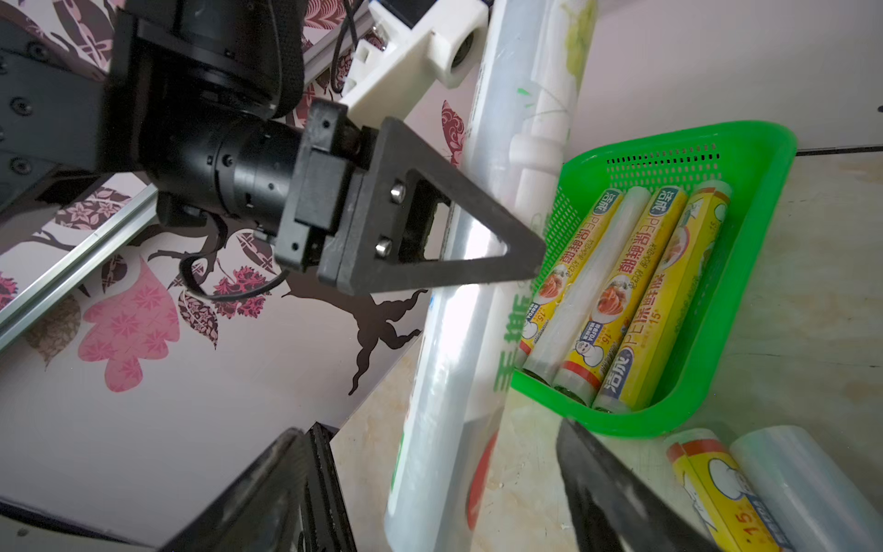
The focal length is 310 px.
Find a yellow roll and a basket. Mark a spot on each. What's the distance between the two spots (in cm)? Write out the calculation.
Yellow roll: pixel (716, 491), depth ≈ 21.7 cm
Basket: pixel (746, 239), depth ≈ 26.6 cm
Gap in the image plane ≈ 18.4 cm
Depth gap = 26.6 - 21.7 = 4.9 cm
Straight-line distance = √(gap in the image plane² + depth gap²) = √(18.4² + 4.9²) = 19.0 cm
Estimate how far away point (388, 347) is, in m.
0.65
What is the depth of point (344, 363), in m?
0.61
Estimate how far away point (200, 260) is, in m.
0.47
